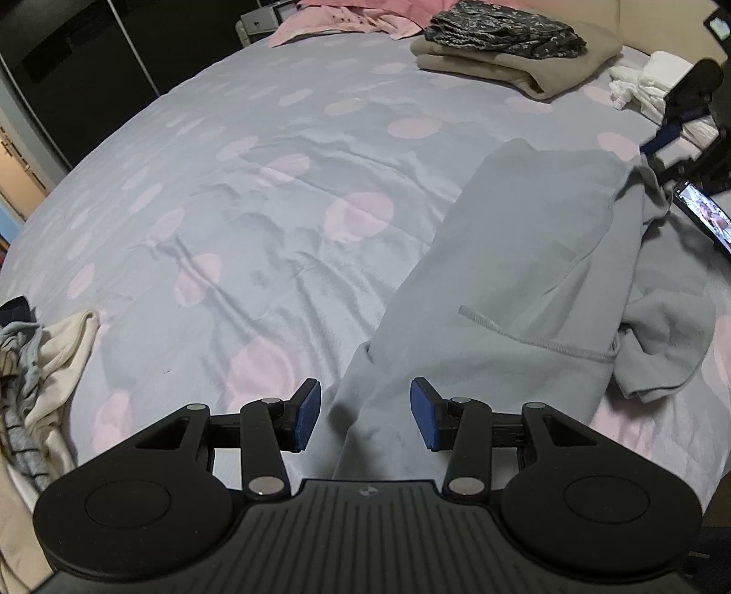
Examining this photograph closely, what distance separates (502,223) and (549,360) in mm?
125

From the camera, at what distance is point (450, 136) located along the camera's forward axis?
0.366 metres

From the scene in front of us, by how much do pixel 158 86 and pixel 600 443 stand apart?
8.410 feet

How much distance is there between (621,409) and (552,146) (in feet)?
0.981

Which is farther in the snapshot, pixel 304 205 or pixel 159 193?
pixel 159 193

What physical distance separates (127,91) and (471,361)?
8.186ft

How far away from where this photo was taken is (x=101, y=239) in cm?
44.3

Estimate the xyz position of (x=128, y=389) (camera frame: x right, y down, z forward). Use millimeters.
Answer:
(-231, 83, 260)

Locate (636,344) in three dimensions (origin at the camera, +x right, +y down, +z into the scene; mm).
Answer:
(156, 24, 153)

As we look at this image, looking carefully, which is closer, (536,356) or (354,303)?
(536,356)

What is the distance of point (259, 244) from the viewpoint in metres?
0.321

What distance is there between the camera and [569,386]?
0.474ft

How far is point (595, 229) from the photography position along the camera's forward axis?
0.200m

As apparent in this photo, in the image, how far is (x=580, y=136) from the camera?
0.330 metres

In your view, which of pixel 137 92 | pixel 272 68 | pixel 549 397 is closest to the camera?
pixel 549 397

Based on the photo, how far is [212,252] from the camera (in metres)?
0.331

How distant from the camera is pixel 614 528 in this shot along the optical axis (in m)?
0.038

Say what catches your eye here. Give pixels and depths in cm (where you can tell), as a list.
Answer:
- lit phone (706, 220)
- bed (274, 183): 37.8 cm
- grey sweatshirt (526, 283): 19.2 cm
